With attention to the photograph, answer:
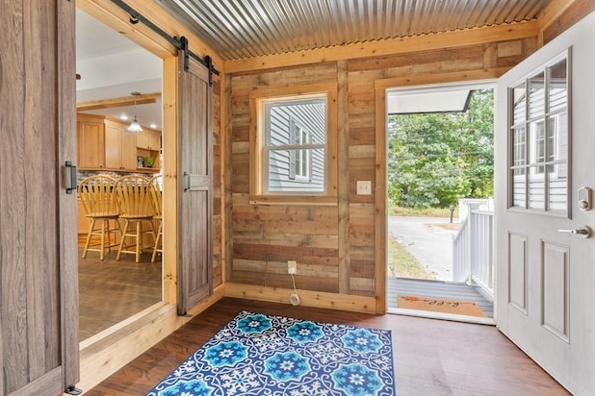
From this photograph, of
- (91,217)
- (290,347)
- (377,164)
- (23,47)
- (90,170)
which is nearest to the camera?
(23,47)

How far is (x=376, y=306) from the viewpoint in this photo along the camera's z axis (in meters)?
2.65

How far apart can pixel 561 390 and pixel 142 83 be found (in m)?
4.63

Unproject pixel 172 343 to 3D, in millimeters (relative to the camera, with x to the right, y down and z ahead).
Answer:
(-944, 1102, 2122)

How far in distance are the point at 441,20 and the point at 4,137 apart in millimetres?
2908

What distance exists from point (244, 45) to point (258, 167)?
1197 millimetres

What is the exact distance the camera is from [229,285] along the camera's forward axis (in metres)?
3.07

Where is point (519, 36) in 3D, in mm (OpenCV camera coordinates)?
(1824, -1335, 2309)

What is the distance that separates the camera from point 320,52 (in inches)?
108

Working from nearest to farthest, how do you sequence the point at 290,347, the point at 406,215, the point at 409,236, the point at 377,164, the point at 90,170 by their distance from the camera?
the point at 290,347
the point at 377,164
the point at 90,170
the point at 409,236
the point at 406,215

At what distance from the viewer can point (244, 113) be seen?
301 centimetres

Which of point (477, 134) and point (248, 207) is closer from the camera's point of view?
point (248, 207)

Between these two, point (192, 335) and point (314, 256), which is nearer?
point (192, 335)

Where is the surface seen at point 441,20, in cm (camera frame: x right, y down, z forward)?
(117, -144, 227)

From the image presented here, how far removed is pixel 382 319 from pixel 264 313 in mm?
1082

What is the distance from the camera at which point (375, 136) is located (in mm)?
2614

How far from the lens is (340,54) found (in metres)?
2.68

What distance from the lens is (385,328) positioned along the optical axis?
238 cm

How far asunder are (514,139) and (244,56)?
102 inches

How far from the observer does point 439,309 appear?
278cm

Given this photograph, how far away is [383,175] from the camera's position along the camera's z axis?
2.60 metres

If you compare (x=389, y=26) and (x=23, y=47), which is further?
(x=389, y=26)

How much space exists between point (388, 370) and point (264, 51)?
293 centimetres
